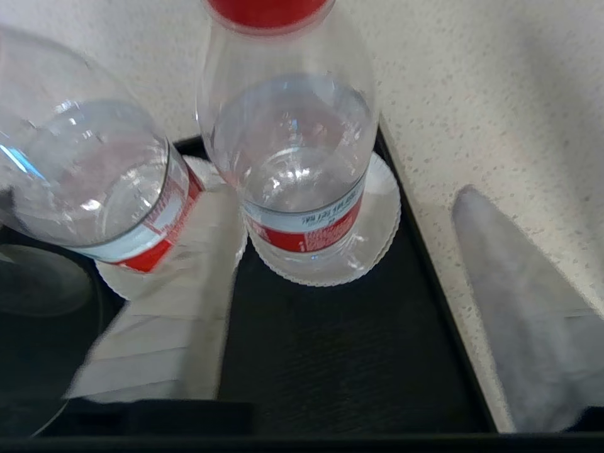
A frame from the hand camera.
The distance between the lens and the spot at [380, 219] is 243 mm.
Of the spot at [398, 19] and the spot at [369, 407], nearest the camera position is the spot at [369, 407].
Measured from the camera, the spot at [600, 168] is 253 mm away.
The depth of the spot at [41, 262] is 237 mm.
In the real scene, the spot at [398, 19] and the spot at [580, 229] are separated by 187 mm, point to point.
